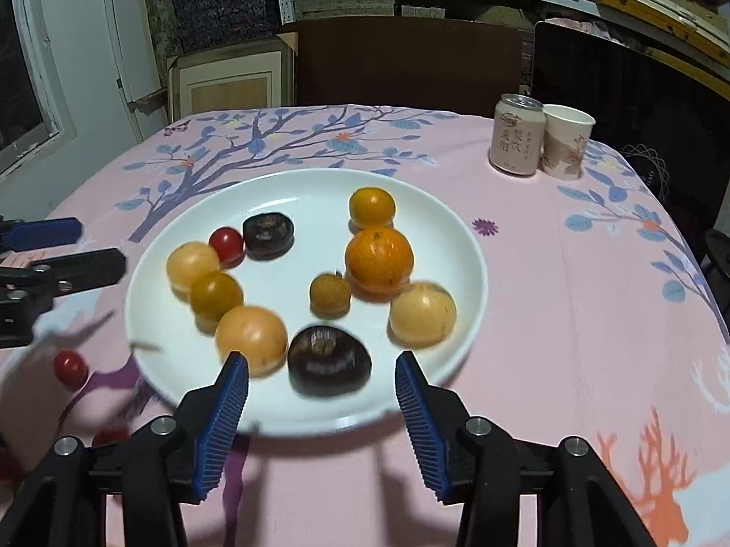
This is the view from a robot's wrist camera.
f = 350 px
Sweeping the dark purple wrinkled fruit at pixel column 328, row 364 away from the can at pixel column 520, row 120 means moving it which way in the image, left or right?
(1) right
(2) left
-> (2)
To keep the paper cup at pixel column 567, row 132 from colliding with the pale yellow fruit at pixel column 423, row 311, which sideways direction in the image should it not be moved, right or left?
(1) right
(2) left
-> (2)
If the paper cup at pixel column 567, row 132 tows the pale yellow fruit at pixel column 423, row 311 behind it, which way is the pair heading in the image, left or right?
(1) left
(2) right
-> (2)
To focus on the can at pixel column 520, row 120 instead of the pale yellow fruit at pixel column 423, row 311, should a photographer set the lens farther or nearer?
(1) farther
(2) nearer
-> (1)
